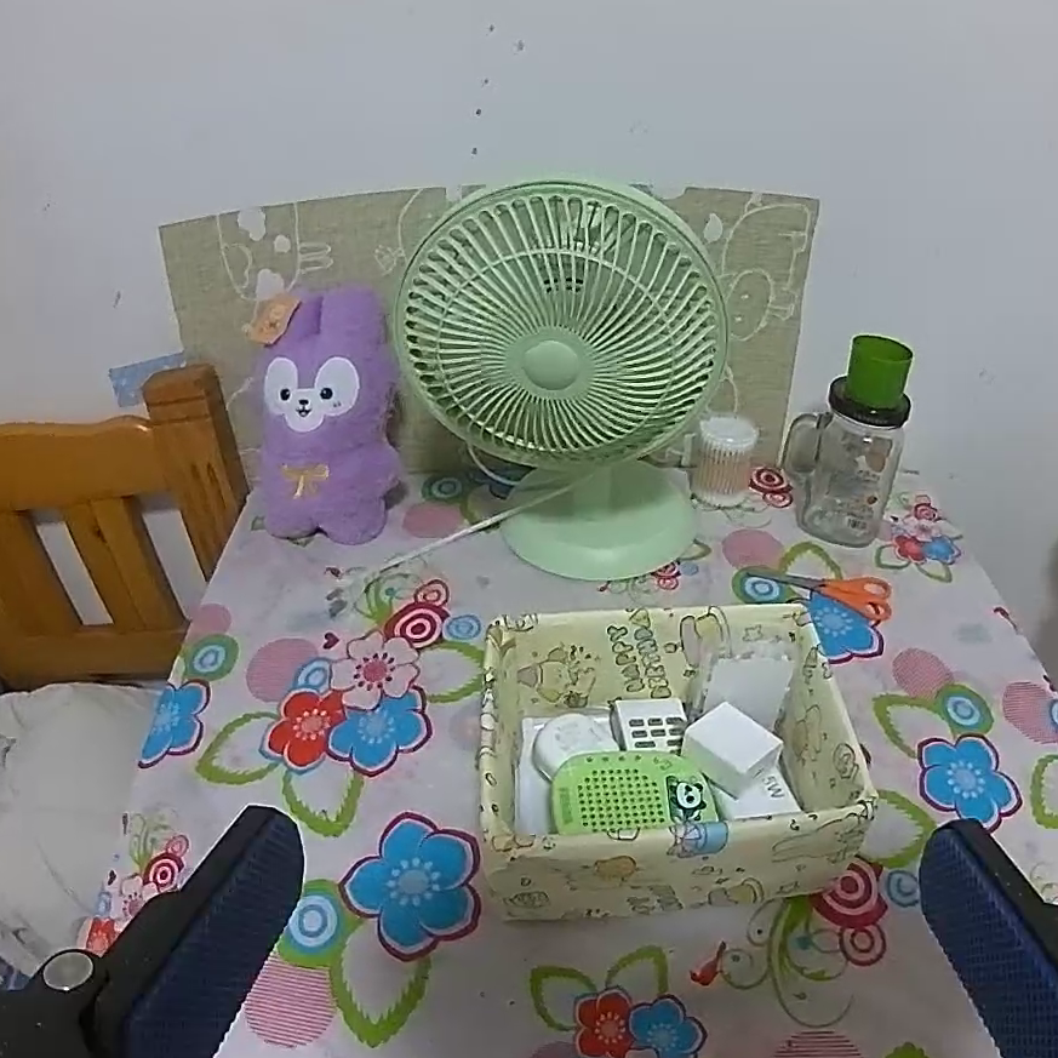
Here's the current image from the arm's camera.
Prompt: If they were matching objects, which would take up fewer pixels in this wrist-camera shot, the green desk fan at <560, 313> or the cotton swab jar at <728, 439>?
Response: The cotton swab jar.

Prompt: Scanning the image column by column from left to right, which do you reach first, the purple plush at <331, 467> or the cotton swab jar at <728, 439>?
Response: The purple plush.

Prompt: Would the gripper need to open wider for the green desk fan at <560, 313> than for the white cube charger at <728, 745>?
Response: Yes.

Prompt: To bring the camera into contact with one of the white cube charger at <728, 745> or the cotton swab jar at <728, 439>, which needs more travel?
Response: The cotton swab jar.

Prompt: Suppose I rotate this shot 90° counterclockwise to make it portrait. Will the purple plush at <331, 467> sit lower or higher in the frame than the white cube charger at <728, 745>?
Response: Lower.

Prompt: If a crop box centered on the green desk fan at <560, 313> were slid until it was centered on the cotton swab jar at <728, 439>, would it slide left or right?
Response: Right.

